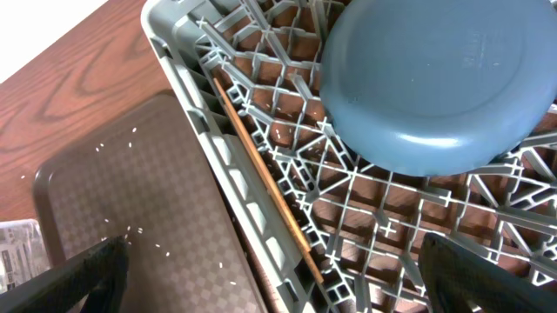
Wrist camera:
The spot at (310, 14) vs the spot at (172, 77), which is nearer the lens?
spot at (172, 77)
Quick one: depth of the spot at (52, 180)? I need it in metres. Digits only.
0.448
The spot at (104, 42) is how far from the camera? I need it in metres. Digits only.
0.441
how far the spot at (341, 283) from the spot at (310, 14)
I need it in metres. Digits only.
0.317
